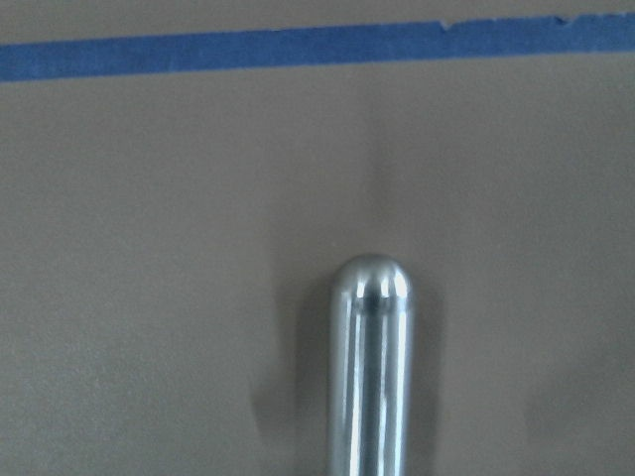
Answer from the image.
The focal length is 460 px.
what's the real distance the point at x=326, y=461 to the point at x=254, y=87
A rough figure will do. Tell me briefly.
About 12cm apart.

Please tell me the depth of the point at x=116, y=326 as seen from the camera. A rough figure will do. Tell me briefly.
Roughly 15cm from the viewpoint.

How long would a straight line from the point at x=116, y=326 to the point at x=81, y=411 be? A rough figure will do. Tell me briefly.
roughly 4cm

